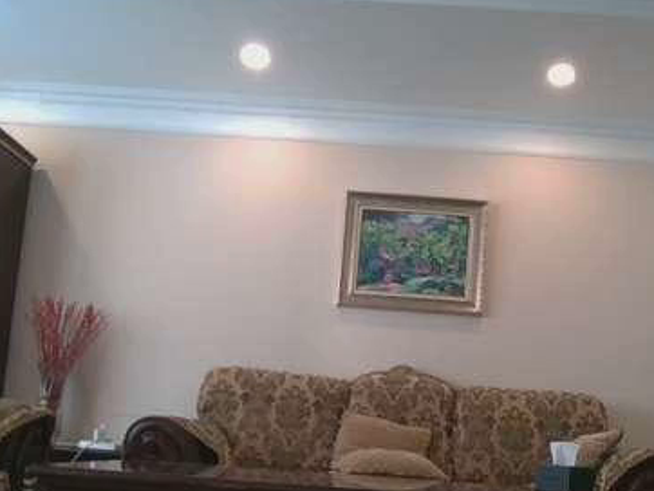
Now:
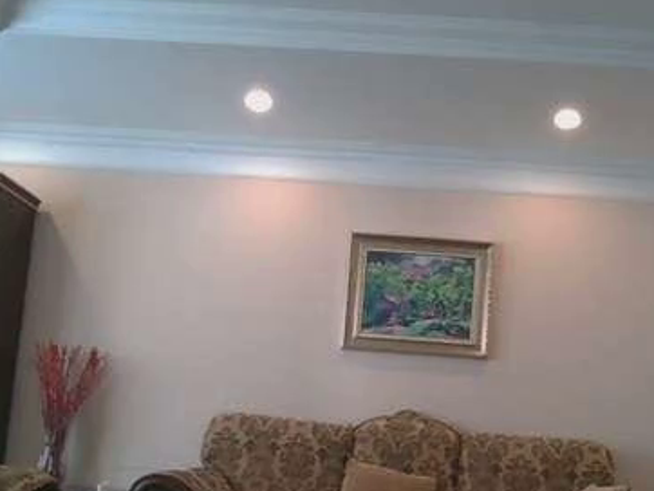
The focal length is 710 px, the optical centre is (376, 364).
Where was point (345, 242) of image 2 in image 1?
[341, 201]
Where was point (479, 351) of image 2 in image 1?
[474, 307]
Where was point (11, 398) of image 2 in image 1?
[7, 354]
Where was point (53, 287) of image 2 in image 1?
[49, 245]
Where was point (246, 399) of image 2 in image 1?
[242, 355]
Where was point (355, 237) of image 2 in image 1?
[350, 195]
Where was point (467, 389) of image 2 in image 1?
[461, 345]
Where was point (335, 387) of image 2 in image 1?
[330, 343]
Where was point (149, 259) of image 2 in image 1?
[144, 216]
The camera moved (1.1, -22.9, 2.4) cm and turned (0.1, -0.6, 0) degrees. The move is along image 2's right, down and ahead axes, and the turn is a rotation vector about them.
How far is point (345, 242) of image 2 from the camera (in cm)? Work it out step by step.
Match in image 1: (341, 201)
Lens distortion: small
Without the rotation = (341, 201) rotated by (-0.1, 0.6, 0) degrees = (348, 202)
Shift in y = 202 - 242 = -40 px
Pixels from centre = 202 - 364 = -162 px
Depth = (focal length * move down - pixels from centre * move ahead) / shift = (710 * (-22.9) - (-162) * 2.4) / (-40) = (-16259 - (-388.8)) / (-40) = -15870.2 / (-40) = 396.8 cm
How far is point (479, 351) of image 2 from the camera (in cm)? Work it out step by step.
Match in image 1: (474, 307)
Lens distortion: small
Without the rotation = (474, 307) rotated by (-0.1, 0.6, 0) degrees = (482, 308)
Shift in y = 308 - 351 = -43 px
Pixels from centre = 308 - 364 = -56 px
Depth = (focal length * move down - pixels from centre * move ahead) / shift = (710 * (-22.9) - (-56) * 2.4) / (-43) = (-16259 - (-134.4)) / (-43) = -16124.6 / (-43) = 375.0 cm
